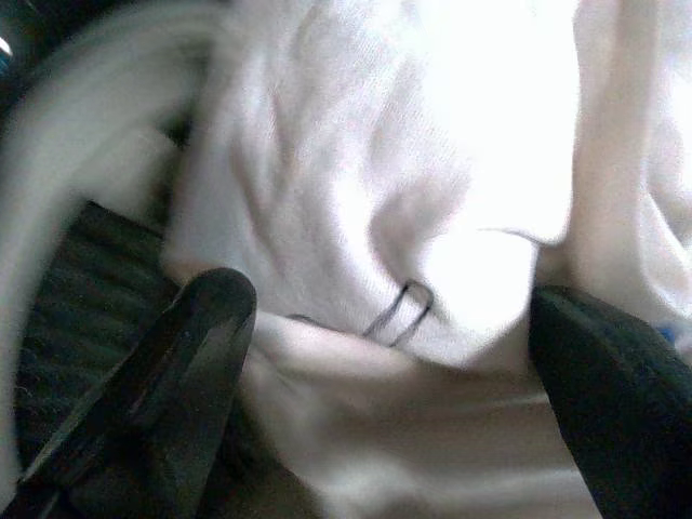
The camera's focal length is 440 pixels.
- How far away from the viewer does point x=447, y=487 sit? Tell me briefly.
- Roughly 0.10 meters from the viewpoint.
- Measure the straight-line distance from point x=309, y=231 to the white cloth located at x=433, y=162. Tell me briefly.
- Just about 0.03 meters.
- Distance of point x=591, y=119 from the lens? Answer in a sentence.
- It's 0.09 meters away.
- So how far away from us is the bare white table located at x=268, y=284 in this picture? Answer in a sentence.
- The camera can't see the bare white table from here.
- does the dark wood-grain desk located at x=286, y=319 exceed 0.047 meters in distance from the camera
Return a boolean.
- This image doesn't seem to have a dark wood-grain desk in it.
